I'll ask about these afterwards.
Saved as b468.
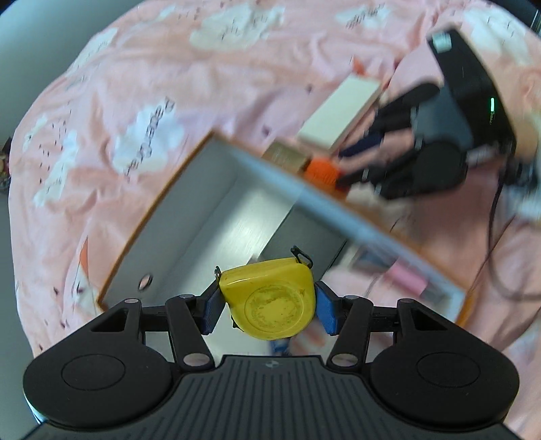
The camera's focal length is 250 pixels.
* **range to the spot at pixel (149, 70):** 33.7 centimetres
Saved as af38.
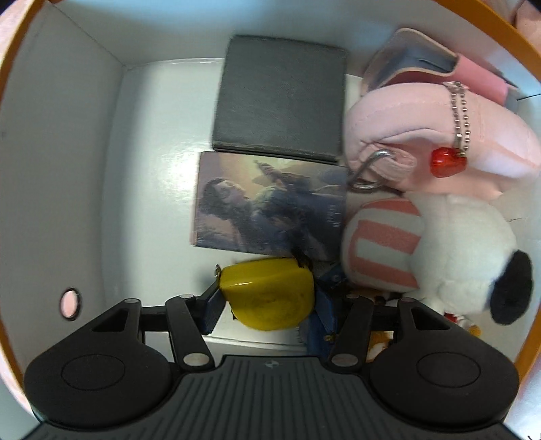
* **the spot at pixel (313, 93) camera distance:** 12.0 centimetres
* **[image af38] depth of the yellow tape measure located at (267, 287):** 12.3 centimetres
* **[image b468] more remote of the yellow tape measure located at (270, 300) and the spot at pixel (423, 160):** the spot at pixel (423, 160)
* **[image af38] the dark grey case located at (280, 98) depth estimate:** 12.3 centimetres
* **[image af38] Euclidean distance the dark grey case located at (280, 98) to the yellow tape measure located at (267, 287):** 9.9 centimetres
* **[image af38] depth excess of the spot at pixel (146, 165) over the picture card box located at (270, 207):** 2.3 centimetres
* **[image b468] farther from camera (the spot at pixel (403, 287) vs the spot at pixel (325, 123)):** the spot at pixel (325, 123)
